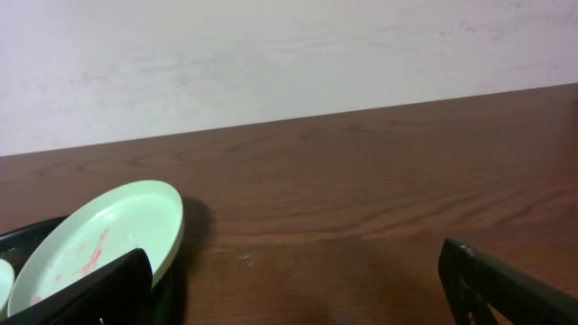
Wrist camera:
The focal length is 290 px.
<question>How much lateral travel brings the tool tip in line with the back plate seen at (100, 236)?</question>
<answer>Looks like 22.3 centimeters to the left.</answer>
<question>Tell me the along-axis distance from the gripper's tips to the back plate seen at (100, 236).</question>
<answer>About 20.5 centimeters, forward only.</answer>
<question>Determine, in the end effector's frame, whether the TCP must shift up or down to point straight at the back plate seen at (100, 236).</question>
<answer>You'd move down.</answer>
